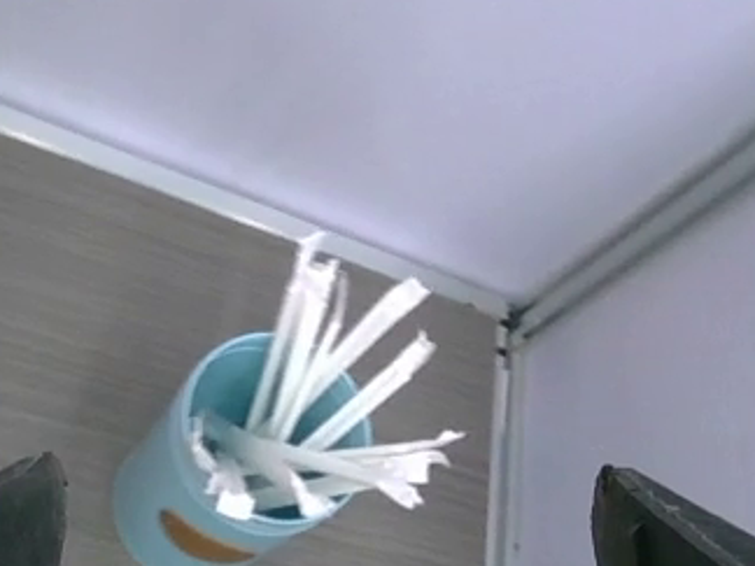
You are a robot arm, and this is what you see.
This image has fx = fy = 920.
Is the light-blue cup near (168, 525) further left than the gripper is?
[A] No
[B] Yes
[B] Yes
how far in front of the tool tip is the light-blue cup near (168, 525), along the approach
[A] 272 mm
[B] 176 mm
[B] 176 mm
